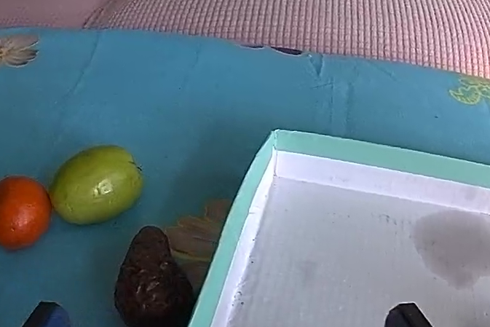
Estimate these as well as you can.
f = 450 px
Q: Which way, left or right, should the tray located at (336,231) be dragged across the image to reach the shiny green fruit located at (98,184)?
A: left
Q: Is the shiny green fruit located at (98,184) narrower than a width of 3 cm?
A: no
